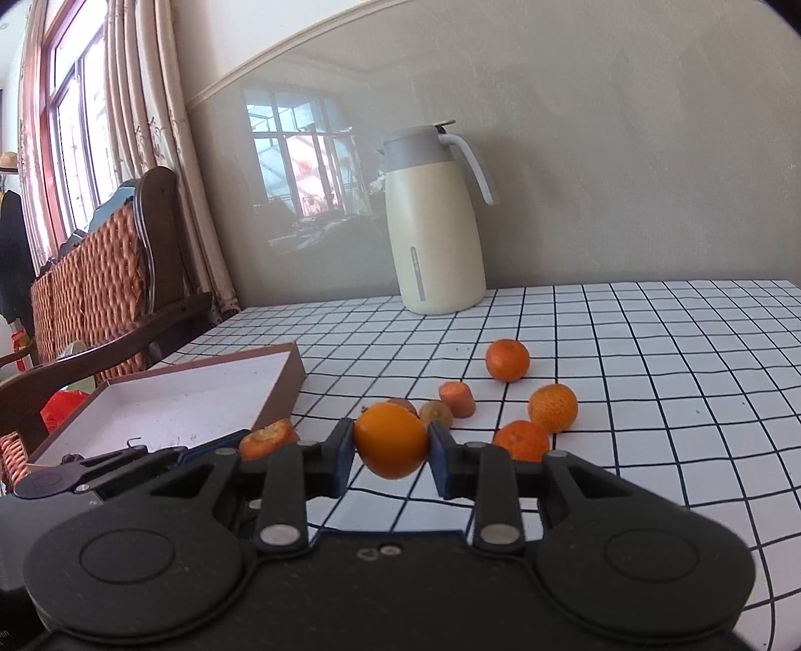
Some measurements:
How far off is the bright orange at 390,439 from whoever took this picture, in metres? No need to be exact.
0.12 m.

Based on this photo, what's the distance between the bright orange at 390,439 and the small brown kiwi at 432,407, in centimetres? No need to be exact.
Roughly 17 cm.

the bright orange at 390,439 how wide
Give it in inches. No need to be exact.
The bright orange at 390,439: about 1 in.

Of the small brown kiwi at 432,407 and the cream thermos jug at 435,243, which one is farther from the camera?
The cream thermos jug, by depth.

